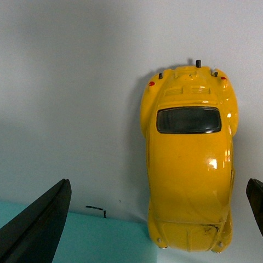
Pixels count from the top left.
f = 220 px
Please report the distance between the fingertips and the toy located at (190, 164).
25 millimetres
